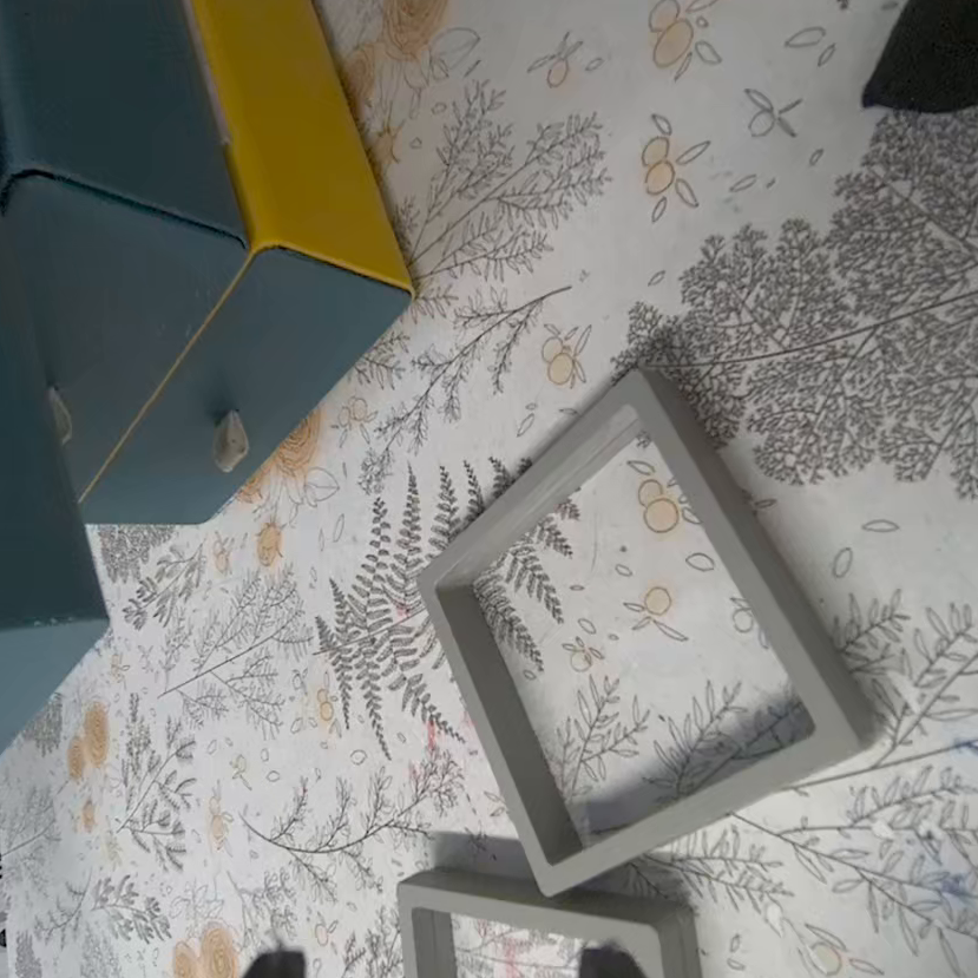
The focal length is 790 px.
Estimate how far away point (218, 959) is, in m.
0.419
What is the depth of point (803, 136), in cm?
21.1
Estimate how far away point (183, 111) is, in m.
0.260
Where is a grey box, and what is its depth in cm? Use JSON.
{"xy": [642, 406], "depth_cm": 22.3}
